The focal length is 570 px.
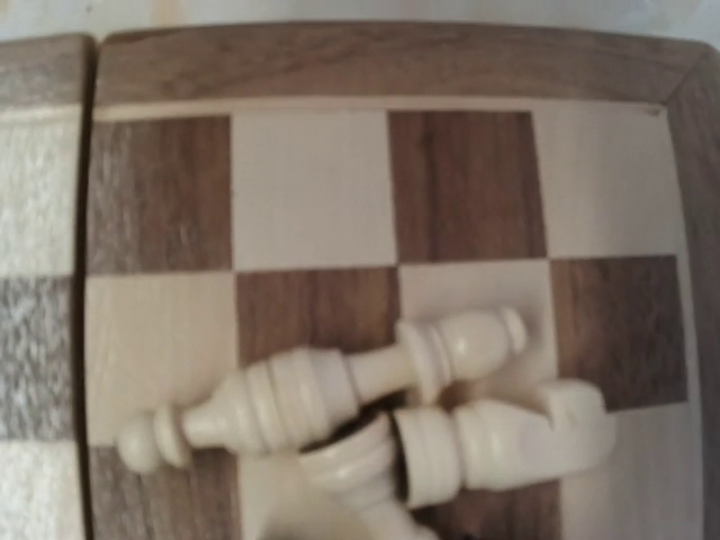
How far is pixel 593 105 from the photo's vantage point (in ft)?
0.374

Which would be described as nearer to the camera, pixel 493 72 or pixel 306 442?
pixel 306 442

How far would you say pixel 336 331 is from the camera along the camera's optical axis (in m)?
0.103

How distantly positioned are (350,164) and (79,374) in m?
0.064

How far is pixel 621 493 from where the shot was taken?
10.3cm

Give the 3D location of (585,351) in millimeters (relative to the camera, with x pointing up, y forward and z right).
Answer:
(-16, 106, 45)

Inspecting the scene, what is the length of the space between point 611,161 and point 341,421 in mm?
76

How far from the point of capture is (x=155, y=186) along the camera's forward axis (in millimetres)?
104

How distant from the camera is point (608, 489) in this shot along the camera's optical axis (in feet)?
0.338

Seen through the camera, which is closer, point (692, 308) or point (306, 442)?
point (306, 442)

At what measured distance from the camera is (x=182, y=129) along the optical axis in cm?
10.6

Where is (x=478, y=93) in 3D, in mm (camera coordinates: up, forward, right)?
(36, 112, 25)

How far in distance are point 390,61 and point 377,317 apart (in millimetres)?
51

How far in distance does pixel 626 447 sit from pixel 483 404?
0.120 ft

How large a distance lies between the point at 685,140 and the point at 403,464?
0.302 ft

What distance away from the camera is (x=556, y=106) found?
0.113 metres

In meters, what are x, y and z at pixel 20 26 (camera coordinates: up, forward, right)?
(0.065, 0.133, -0.089)

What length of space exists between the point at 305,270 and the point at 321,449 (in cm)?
3.3

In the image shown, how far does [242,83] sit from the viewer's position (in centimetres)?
10.8

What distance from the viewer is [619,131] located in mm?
114
